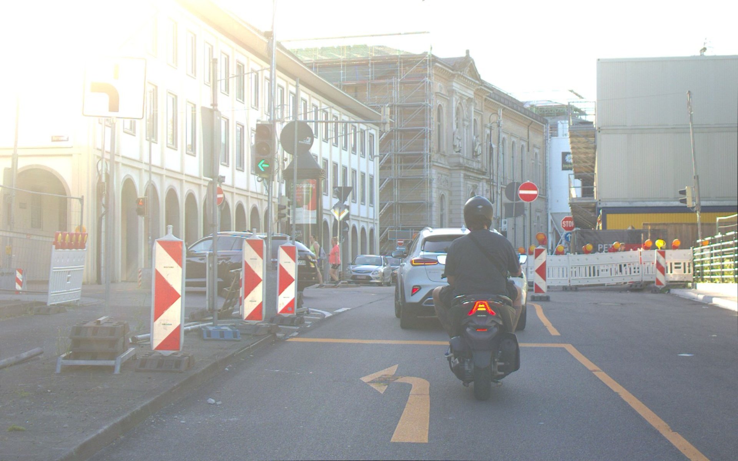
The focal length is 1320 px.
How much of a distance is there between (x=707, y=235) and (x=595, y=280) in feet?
19.0

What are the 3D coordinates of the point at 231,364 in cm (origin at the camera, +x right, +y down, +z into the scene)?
(-133, 135, 1297)

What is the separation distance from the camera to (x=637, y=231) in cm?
4406

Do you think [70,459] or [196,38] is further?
[196,38]

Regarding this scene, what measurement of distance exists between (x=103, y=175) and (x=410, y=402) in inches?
1276

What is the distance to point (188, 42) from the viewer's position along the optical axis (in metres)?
52.4

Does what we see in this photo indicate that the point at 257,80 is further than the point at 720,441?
Yes

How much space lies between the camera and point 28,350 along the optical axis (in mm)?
15146

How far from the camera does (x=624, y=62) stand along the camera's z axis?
169 feet

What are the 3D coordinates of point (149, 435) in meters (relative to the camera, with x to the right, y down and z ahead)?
(-1.49, 1.43, 9.04)

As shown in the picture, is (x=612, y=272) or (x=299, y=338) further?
(x=612, y=272)

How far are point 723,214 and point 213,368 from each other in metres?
38.5

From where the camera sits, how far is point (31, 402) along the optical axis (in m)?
9.86

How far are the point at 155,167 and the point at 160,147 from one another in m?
1.29

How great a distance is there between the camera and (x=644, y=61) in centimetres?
5132

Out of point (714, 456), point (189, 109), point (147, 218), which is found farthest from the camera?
point (189, 109)

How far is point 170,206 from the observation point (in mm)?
49949

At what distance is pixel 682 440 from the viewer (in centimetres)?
929

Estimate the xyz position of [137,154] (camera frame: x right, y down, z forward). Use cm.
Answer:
(-795, -246, 4579)

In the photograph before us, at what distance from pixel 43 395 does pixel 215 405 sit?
1.34 meters

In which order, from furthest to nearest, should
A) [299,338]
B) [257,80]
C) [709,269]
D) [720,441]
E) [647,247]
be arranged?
[257,80]
[647,247]
[709,269]
[299,338]
[720,441]

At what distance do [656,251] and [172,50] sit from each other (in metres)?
20.7

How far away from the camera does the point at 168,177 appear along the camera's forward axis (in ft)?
163
